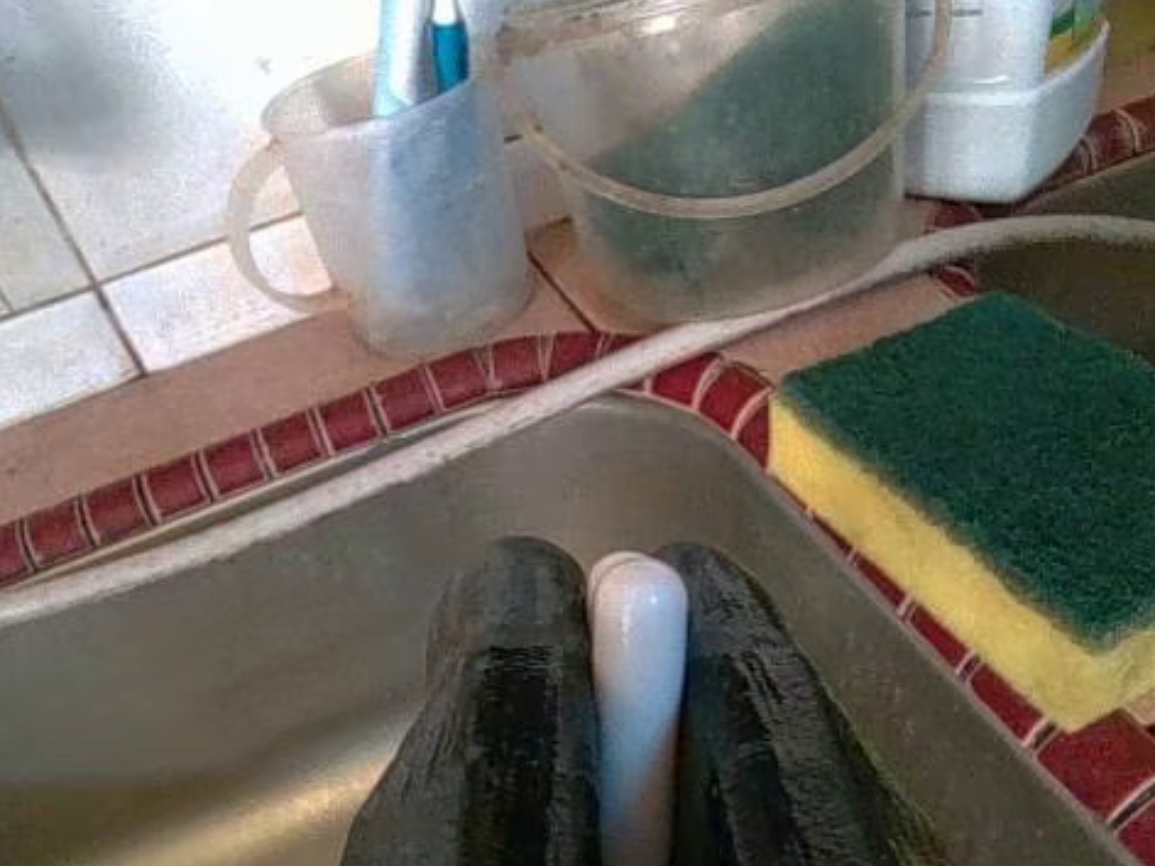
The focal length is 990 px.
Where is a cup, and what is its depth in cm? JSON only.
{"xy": [407, 194], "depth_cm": 28.4}
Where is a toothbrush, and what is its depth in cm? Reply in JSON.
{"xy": [635, 593], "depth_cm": 7.6}
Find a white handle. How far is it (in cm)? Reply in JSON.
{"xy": [255, 172], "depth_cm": 30.0}
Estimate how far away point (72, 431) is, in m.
0.33
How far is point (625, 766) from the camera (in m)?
0.08
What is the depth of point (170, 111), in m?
0.31
